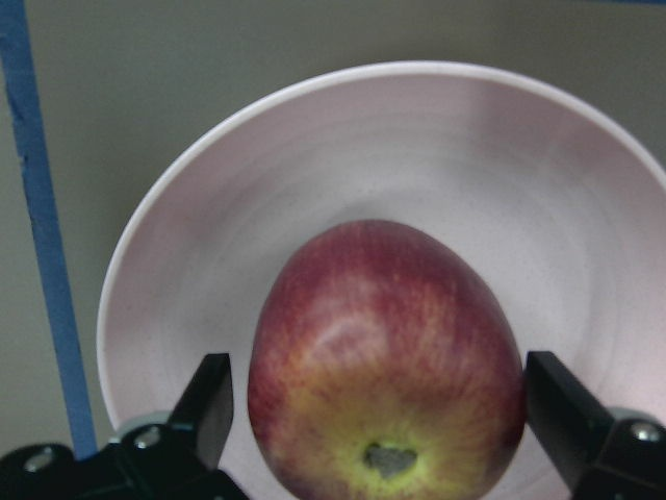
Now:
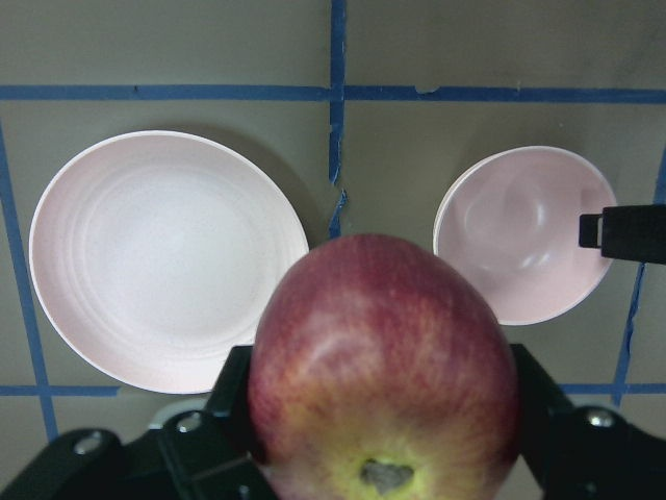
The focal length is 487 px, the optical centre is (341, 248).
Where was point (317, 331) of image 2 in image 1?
moved
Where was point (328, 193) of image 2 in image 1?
out of view
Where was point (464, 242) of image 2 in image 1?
out of view
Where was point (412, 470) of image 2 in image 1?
moved
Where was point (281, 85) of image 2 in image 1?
out of view
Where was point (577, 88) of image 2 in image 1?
out of view
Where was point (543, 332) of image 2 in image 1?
out of view
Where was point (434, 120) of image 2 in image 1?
out of view
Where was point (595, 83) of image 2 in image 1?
out of view
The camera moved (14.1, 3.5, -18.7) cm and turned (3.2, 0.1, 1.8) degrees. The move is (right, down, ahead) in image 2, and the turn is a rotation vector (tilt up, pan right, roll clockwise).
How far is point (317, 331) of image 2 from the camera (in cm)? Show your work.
Match in image 1: it moved, so can't triangulate
Estimated depth: about 11.2 cm
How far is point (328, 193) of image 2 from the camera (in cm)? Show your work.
Match in image 1: out of view, so can't triangulate
Estimated depth: about 35.6 cm
